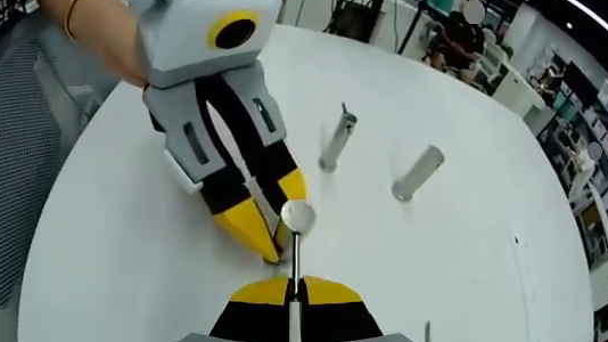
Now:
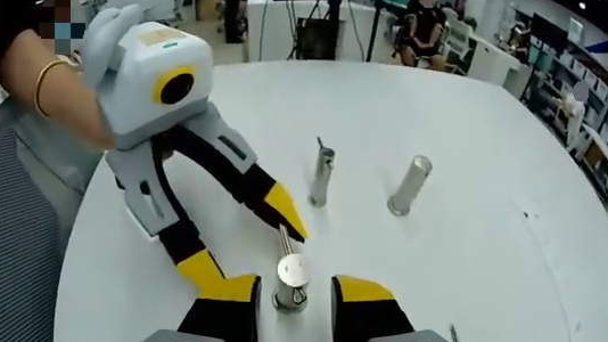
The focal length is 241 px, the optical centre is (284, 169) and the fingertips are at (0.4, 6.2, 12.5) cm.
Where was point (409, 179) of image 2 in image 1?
[418, 167]
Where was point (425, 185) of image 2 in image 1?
[432, 177]
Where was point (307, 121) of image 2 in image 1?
[334, 91]
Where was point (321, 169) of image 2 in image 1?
[340, 132]
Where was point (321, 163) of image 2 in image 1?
[341, 127]
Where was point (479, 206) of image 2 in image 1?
[475, 217]
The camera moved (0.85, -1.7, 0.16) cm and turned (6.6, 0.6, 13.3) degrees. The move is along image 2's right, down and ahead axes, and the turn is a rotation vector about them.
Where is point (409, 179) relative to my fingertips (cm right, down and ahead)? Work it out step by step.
Same point in image 1: (418, 167)
Lens distortion: too large to triangulate
Depth by eye ≈ 19.6 cm
Right of the camera ≈ 11.2 cm
Down from the camera ≈ 0.9 cm
Offset = (right, down, depth) - fingertips = (11.2, 0.9, 19.6) - (0.4, 6.2, 12.5) = (10.8, -5.3, 7.1) cm
Would closing now pinch that exact spot? no
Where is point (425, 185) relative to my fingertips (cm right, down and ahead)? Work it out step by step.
Same point in image 1: (432, 177)
Lens distortion: too large to triangulate
Depth by eye ≈ 25.1 cm
Right of the camera ≈ 16.7 cm
Down from the camera ≈ 1.8 cm
Offset = (right, down, depth) - fingertips = (16.7, 1.8, 25.1) - (0.4, 6.2, 12.5) = (16.3, -4.4, 12.6) cm
Would closing now pinch that exact spot? no
